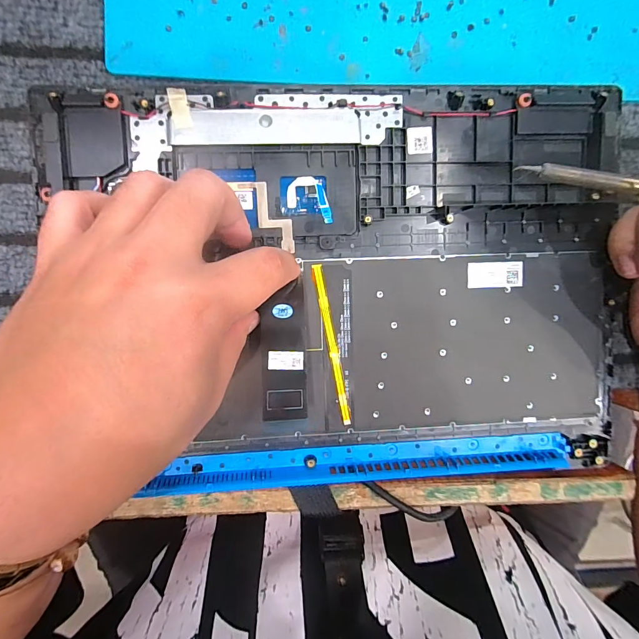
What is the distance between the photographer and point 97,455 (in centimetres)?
11.3

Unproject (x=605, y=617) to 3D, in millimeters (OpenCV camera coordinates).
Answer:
(172, 179, 247)

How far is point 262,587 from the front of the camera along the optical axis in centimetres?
25.2

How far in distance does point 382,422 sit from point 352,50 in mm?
228

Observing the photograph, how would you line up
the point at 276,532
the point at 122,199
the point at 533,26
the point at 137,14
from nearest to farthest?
the point at 122,199 → the point at 137,14 → the point at 533,26 → the point at 276,532

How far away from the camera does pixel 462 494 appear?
263 millimetres

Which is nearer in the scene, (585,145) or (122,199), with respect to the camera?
(122,199)

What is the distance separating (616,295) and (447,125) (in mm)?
156

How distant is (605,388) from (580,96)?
0.19 m

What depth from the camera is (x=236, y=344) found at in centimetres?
18.8

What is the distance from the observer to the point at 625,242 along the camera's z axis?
0.738ft

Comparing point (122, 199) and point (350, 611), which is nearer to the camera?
point (122, 199)

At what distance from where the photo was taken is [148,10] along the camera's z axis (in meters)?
0.19

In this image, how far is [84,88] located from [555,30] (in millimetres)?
285

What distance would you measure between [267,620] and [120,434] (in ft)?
0.62

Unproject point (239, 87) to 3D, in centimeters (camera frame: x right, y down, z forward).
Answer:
(-4.8, -13.7, 20.4)

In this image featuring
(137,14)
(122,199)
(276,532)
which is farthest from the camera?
(276,532)

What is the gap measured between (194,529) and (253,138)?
288 millimetres

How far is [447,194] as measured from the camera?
229 mm

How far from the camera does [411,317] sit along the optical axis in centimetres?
23.5

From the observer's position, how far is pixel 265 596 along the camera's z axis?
246 millimetres

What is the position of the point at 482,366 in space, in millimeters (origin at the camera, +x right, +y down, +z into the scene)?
(103, 29, 246)

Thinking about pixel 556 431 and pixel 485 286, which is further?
pixel 556 431
